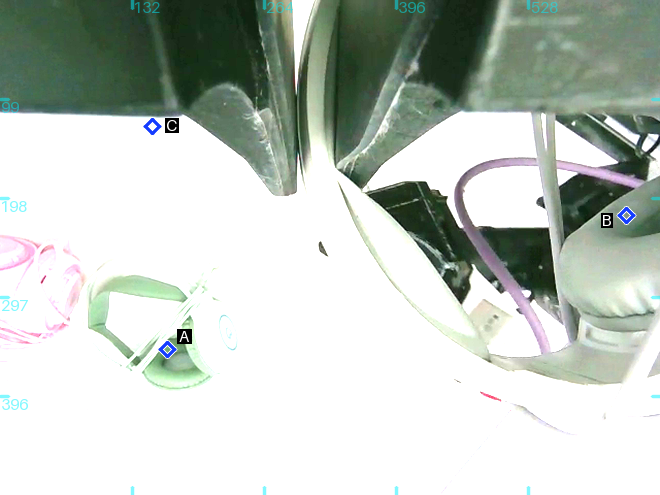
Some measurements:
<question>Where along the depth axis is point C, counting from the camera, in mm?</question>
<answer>535 mm or so.</answer>
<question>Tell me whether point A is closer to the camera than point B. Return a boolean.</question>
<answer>False</answer>
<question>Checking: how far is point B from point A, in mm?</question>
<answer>Straight line: 570 mm.</answer>
